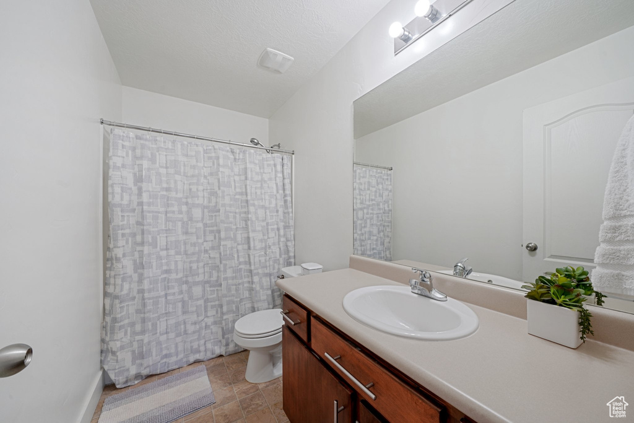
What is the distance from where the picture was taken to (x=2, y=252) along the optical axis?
0.68m

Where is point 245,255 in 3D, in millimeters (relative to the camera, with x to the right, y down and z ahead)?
(-658, 404, 2148)

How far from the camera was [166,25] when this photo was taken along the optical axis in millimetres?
1490

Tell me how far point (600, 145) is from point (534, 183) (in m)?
0.18

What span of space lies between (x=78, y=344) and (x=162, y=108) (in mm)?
2054

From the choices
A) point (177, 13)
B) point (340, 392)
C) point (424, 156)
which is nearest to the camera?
point (340, 392)

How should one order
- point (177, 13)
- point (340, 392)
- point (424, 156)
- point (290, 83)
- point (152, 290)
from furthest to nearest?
point (290, 83) > point (152, 290) > point (177, 13) > point (424, 156) > point (340, 392)

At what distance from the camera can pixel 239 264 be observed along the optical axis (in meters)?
2.12

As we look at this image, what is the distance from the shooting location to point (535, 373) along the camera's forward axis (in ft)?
1.71

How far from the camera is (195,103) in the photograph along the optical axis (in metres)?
2.48

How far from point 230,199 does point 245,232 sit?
1.10 feet

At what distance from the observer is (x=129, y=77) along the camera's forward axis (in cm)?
202

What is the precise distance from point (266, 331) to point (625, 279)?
1.71 meters

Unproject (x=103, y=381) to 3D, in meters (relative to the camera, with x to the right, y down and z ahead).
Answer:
(-1.49, 1.19, 1.63)

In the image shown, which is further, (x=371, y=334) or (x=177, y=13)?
(x=177, y=13)

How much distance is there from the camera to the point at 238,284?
6.89 ft

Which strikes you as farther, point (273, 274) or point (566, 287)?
point (273, 274)

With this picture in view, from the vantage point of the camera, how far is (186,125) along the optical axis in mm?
2439

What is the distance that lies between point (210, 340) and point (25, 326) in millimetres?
1410

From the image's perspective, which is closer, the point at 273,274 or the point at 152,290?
the point at 152,290

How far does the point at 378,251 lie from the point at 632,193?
97cm

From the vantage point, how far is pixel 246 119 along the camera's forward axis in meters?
2.79

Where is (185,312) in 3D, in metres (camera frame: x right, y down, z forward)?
(-1.07, 0.82, 1.91)
